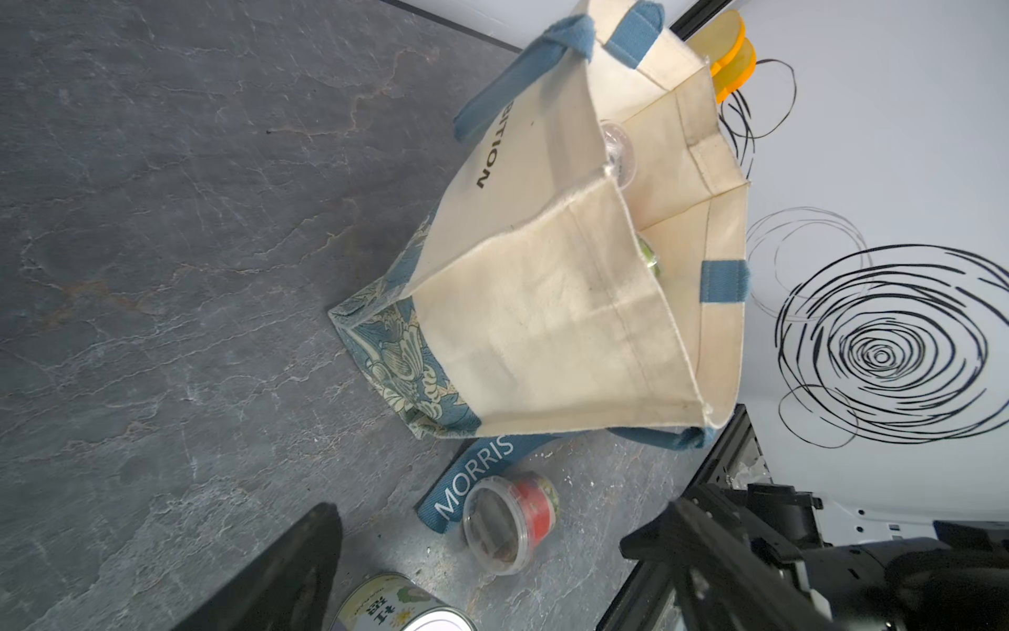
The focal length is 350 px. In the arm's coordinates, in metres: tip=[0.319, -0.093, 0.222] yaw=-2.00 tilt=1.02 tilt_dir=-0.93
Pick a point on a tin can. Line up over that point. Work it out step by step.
Tin can: pixel (387, 606)
Where the gripper would land: (317, 487)
Error right in the image: about 0.043 m
Error up in the image: about -0.064 m
Image right, in the arm's axes = (cos(yaw), sin(yaw)) = (cos(-2.00), sin(-2.00)) = (-0.416, -0.909)
Image up, in the arm's axes = (-sin(yaw), cos(yaw)) = (0.909, -0.416)
Move = error right * image right + error up * image up = 0.043 * (-0.416, -0.909) + (-0.064) * (0.909, -0.416) = (-0.076, -0.012) m
Target = tip + move = (0.319, -0.093) + (-0.076, -0.012) = (0.243, -0.105) m
Distance to move = sqrt((-0.076)^2 + (-0.012)^2) = 0.077 m
Lined up to begin with (within 0.02 m)? 0.077 >= 0.02, so no
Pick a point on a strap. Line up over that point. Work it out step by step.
Strap: pixel (573, 31)
Where the gripper would land: (317, 487)
Error right in the image: about 0.030 m
Error up in the image: about 0.195 m
Image right, in the arm's axes = (cos(yaw), sin(yaw)) = (cos(-2.00), sin(-2.00)) = (-0.416, -0.909)
Image up, in the arm's axes = (-sin(yaw), cos(yaw)) = (0.909, -0.416)
Move = error right * image right + error up * image up = 0.030 * (-0.416, -0.909) + 0.195 * (0.909, -0.416) = (0.165, -0.108) m
Target = tip + move = (0.319, -0.093) + (0.165, -0.108) = (0.484, -0.201) m
Distance to move = sqrt(0.165^2 + (-0.108)^2) = 0.197 m
Lined up to begin with (within 0.02 m)? 0.197 >= 0.02, so no
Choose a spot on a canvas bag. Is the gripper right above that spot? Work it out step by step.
Canvas bag: pixel (520, 327)
Where the gripper would land: (317, 487)
Error right in the image: about 0.054 m
Error up in the image: about 0.079 m
Image right, in the arm's axes = (cos(yaw), sin(yaw)) = (cos(-2.00), sin(-2.00)) = (-0.416, -0.909)
Image up, in the arm's axes = (-sin(yaw), cos(yaw)) = (0.909, -0.416)
Move = error right * image right + error up * image up = 0.054 * (-0.416, -0.909) + 0.079 * (0.909, -0.416) = (0.049, -0.082) m
Target = tip + move = (0.319, -0.093) + (0.049, -0.082) = (0.368, -0.175) m
Distance to move = sqrt(0.049^2 + (-0.082)^2) = 0.096 m
Lined up (within 0.02 m)? 0.096 >= 0.02, so no
